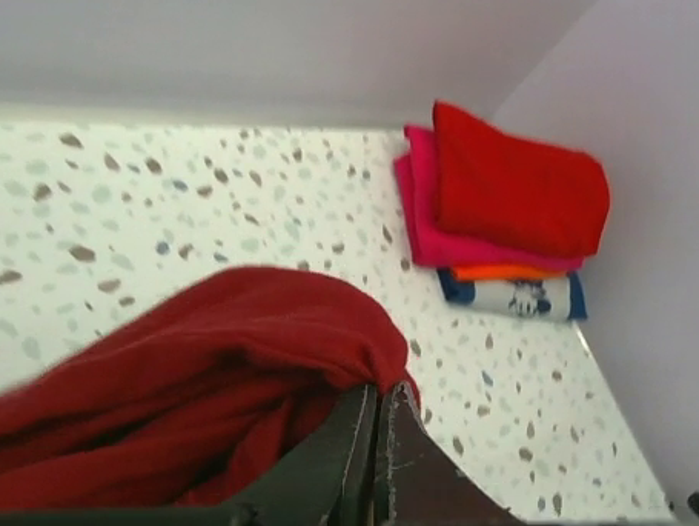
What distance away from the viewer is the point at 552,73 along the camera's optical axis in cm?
89.7

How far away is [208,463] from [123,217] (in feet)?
1.654

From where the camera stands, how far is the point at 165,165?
0.659 meters

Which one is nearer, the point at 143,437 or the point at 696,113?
the point at 143,437

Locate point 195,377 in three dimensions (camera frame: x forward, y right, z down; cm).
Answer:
(15.1, -3.7, 2.8)

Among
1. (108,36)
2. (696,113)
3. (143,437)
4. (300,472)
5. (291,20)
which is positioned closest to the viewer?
(300,472)

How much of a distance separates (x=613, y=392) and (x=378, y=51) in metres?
0.564

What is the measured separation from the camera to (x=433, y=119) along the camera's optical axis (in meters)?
0.792

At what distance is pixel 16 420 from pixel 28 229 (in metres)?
0.457

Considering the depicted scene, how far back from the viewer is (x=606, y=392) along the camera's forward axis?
0.798m

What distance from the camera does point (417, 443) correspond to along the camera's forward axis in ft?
0.318

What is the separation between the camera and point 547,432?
0.712 metres

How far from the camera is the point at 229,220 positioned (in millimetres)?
661

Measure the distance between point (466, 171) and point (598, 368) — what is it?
347 mm

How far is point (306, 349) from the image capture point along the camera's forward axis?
139 mm

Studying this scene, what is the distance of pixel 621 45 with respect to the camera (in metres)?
0.800

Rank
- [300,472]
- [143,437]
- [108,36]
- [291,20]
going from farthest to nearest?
[291,20] > [108,36] > [143,437] > [300,472]

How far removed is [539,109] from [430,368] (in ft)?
1.571

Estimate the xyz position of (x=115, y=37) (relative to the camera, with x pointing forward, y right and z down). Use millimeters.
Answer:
(610, -223, -216)

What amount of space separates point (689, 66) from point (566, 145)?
203mm

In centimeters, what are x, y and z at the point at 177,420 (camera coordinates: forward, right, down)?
(15.0, -4.2, 3.9)

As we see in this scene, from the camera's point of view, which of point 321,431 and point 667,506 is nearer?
point 321,431
